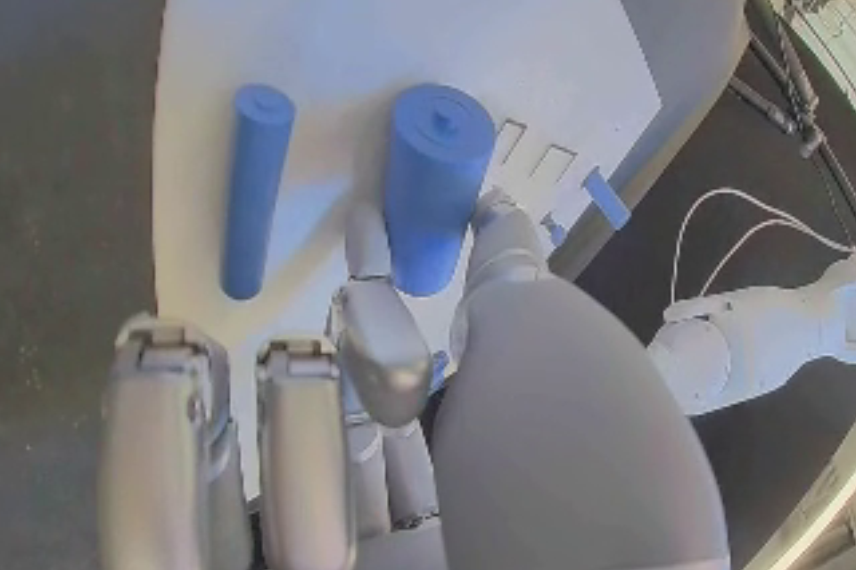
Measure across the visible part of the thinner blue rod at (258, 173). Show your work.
Physical size ≈ 4.8 cm
Opposite edges: (247, 298), (266, 88)
Size in the image = sqrt((266 - 247)^2 + (298 - 88)^2) = 211 px
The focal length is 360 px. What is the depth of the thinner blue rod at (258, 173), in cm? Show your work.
Distance = focal length * physical size / size in the image = 360 * 4.8 / 211 = 8.2 cm
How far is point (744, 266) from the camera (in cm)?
61.2
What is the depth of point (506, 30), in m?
0.116
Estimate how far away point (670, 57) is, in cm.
24.2
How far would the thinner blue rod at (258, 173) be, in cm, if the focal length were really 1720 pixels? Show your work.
Distance = focal length * physical size / size in the image = 1720 * 4.8 / 211 = 39.1 cm
